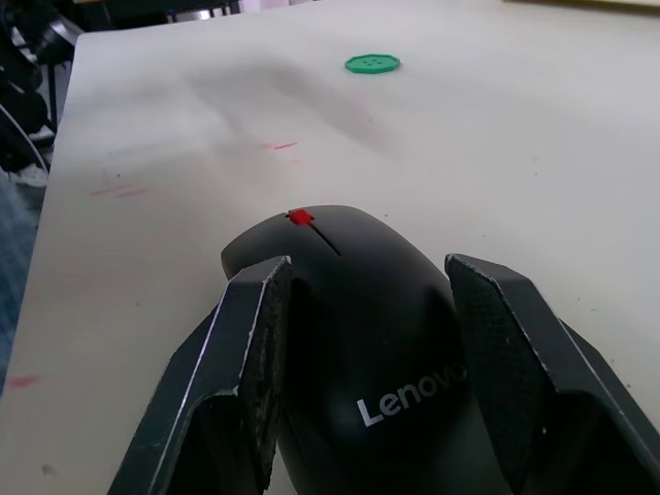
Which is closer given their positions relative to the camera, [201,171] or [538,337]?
[538,337]

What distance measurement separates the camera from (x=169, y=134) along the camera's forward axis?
25.9 cm

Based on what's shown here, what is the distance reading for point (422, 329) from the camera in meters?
0.090

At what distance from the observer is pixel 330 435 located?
80mm

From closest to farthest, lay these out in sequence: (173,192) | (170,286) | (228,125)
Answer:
(170,286) < (173,192) < (228,125)

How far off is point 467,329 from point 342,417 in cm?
3.3

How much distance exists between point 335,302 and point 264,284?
24 millimetres

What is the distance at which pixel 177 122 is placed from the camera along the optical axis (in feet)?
0.904

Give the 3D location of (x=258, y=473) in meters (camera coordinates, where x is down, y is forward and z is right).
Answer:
(0.036, 0.064, -0.011)

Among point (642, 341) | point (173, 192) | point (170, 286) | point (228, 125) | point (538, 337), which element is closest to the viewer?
point (538, 337)

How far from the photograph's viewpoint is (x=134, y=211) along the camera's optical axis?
0.189 metres

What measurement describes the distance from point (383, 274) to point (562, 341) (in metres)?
0.046

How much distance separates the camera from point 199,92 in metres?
0.320

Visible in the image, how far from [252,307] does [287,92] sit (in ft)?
0.853

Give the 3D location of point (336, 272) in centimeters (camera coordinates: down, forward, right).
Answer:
(0.7, 10.4, 0.2)

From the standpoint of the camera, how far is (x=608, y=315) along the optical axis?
0.378 ft

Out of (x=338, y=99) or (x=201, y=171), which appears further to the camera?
(x=338, y=99)

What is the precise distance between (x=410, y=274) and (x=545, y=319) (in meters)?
0.040

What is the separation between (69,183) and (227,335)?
208 mm

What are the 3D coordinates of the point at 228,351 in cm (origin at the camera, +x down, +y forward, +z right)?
(1.6, 6.2, -1.5)

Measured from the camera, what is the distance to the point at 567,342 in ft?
0.203

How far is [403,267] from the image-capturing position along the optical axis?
0.345 feet
